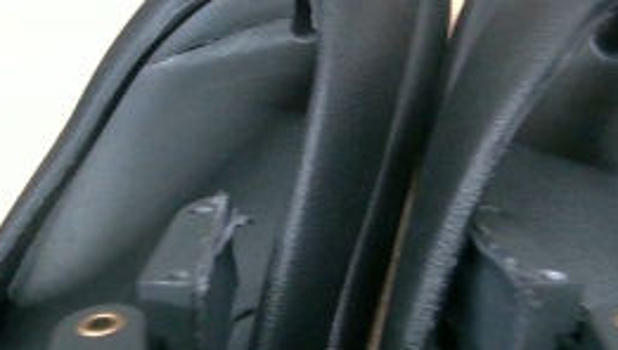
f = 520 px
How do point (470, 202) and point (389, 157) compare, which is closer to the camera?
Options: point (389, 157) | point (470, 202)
point (470, 202)
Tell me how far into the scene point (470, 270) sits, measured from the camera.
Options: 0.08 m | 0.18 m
0.08 m
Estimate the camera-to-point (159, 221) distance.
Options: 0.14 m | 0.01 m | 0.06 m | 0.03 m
0.14 m
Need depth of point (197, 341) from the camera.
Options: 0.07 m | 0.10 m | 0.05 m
0.07 m
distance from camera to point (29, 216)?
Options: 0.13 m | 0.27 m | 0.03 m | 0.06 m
0.13 m
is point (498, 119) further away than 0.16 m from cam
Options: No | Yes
No
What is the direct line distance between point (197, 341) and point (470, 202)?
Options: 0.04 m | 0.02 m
0.04 m
